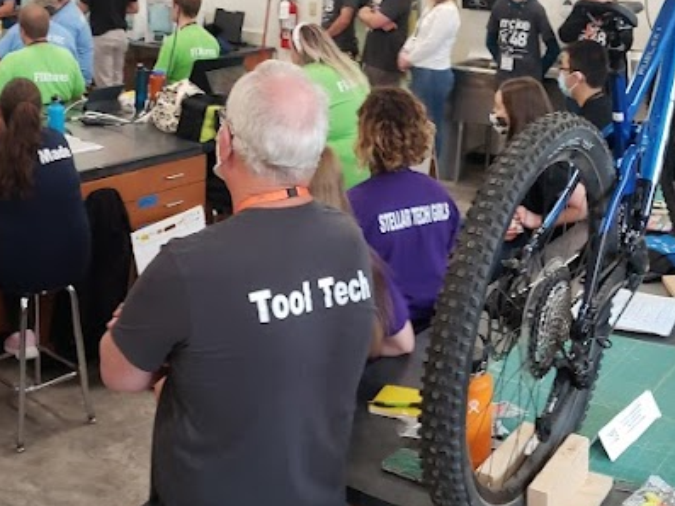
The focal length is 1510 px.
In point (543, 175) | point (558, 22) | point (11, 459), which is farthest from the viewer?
point (558, 22)

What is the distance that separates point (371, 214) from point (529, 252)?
1.27 m

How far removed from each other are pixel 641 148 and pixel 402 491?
0.79 metres

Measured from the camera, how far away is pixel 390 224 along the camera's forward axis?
382 centimetres

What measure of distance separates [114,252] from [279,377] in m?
2.98

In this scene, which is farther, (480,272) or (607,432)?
(607,432)

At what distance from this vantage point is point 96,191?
17.7 feet

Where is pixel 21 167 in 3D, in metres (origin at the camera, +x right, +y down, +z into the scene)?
(-1.00, -0.27, 4.72)

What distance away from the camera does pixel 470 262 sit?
2.29 meters

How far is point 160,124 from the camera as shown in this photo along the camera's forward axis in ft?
22.1

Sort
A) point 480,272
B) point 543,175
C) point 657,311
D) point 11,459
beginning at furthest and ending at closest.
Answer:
point 11,459 → point 657,311 → point 543,175 → point 480,272

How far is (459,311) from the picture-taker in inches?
89.9

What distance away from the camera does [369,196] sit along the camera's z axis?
12.6 ft

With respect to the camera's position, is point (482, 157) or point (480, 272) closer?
point (480, 272)

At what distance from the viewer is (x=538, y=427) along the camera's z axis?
2.73 metres

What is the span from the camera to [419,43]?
9586mm

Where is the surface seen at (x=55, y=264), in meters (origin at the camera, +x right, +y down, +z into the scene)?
(-0.93, 0.04, 4.92)

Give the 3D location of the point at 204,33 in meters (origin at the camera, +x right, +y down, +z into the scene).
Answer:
(-0.85, -1.40, 9.51)

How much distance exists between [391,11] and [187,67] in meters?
1.93

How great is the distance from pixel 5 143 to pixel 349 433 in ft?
7.92

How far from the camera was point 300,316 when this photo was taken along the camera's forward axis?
244cm

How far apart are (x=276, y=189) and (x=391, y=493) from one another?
0.60 m

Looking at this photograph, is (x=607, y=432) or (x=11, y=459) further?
(x=11, y=459)
